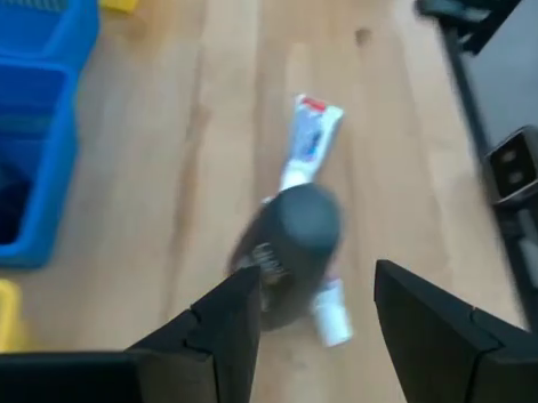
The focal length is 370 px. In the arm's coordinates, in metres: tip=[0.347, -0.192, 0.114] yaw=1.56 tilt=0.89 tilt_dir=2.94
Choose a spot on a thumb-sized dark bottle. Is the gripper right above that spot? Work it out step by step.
Thumb-sized dark bottle: pixel (287, 244)
Spot straight below the gripper: (280, 315)
Offset right in the picture: about -0.004 m
Offset up in the picture: about 0.016 m
Picture right, in the arm's axes = (cos(yaw), sin(yaw)) = (cos(1.56), sin(1.56)) = (0.011, 1.000)
Picture up, in the arm's axes = (-sin(yaw), cos(yaw)) = (-1.000, 0.011)
Move = offset right * picture right + offset up * picture up = -0.004 * (0.011, 1.000) + 0.016 * (-1.000, 0.011) = (-0.016, -0.004) m
New position = tip + move = (0.347, -0.192) + (-0.016, -0.004) = (0.331, -0.196) m
Length of the move = sqrt((-0.016)^2 + (-0.004)^2) = 0.016 m
Lined up (within 0.02 m)? 0.016 < 0.02, so yes
